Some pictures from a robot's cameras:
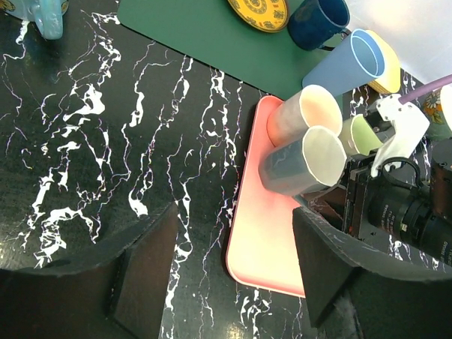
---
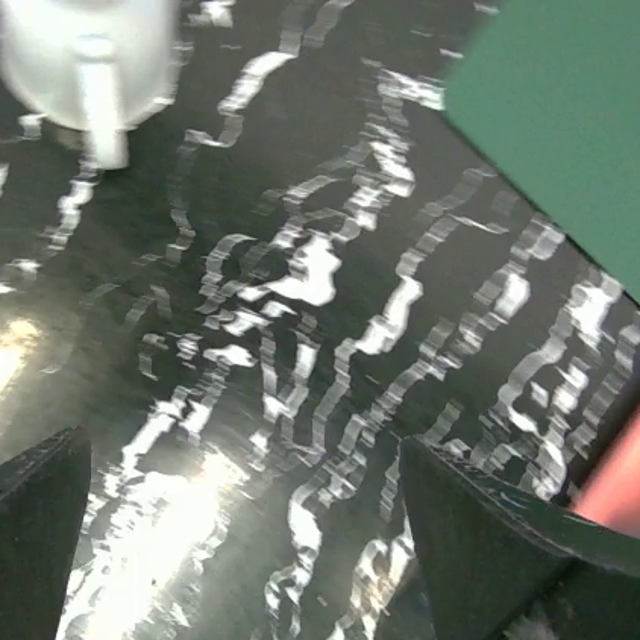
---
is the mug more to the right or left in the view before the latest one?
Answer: right
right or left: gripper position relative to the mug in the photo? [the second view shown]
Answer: right
